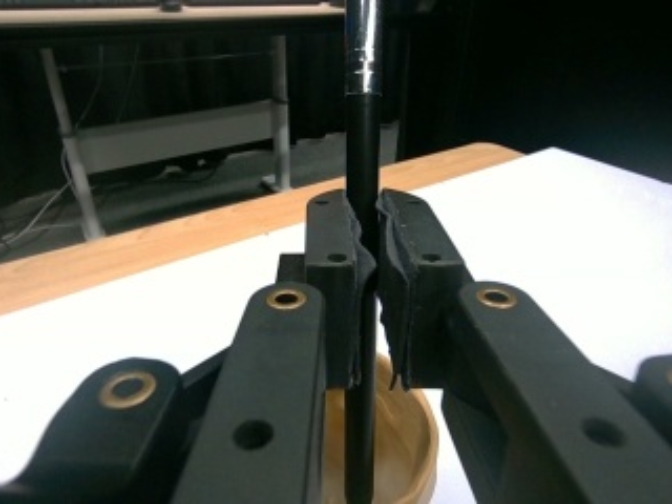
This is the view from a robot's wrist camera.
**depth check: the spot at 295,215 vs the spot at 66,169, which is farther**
the spot at 66,169

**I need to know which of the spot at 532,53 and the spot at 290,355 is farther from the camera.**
the spot at 532,53

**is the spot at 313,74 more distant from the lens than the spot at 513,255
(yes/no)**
yes

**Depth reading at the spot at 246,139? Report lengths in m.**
approximately 1.839 metres

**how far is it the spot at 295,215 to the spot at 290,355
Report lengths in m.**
approximately 0.368 metres

